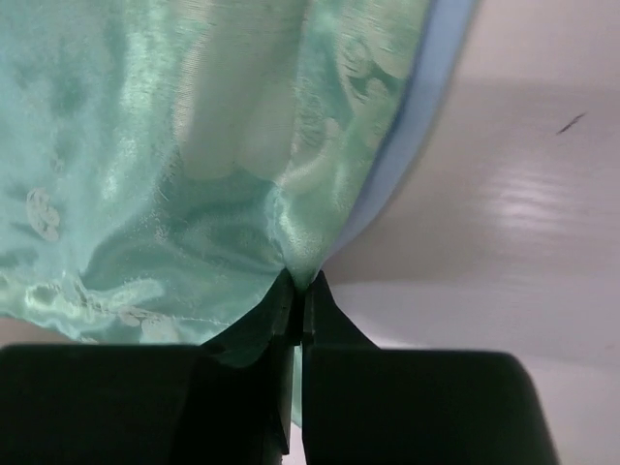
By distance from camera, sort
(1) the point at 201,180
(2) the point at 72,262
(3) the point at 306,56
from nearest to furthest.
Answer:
1. (3) the point at 306,56
2. (1) the point at 201,180
3. (2) the point at 72,262

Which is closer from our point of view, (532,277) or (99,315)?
(532,277)

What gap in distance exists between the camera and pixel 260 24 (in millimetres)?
98

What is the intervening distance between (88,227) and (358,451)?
15.0 centimetres

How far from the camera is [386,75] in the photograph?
0.094 meters

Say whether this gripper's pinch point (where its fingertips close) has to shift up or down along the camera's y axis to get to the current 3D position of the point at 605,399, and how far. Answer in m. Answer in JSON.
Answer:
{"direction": "down", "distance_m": 0.044}

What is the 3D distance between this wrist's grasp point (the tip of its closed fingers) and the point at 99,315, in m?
0.098

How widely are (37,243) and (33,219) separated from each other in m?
0.013

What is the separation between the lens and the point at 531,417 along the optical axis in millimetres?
30

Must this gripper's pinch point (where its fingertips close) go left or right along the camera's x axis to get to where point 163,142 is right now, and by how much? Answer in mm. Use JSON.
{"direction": "left", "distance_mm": 42}

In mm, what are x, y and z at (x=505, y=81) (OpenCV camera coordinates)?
(45, -36, 91)

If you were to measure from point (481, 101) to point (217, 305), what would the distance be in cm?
11.6

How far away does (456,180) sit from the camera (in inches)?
4.23

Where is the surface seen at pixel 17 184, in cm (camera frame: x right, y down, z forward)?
(-12.0, -1.8, 15.0)

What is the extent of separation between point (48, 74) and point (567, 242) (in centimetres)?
17.1

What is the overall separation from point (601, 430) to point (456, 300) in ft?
0.287

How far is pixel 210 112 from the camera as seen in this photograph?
0.363 ft

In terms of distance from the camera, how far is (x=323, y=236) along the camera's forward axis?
117 millimetres

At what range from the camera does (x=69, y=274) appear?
16.5cm

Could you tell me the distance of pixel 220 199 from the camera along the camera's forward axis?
0.126 m

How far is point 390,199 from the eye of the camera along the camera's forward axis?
114 mm

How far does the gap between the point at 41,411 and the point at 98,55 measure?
0.118 metres

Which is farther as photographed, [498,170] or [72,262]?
[72,262]

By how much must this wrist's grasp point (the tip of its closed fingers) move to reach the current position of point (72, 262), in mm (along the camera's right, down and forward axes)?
(-98, -5, 10)

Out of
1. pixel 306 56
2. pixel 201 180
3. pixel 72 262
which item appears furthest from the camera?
pixel 72 262

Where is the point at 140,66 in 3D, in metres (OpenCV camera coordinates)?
(-0.052, -0.048, 0.111)
